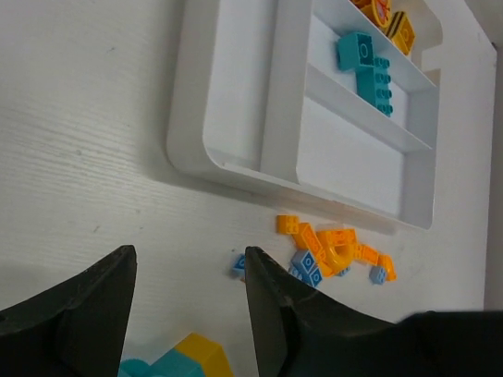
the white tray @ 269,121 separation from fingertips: 7.0 in
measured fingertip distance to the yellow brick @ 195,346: 4.5 in
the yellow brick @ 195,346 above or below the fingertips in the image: below
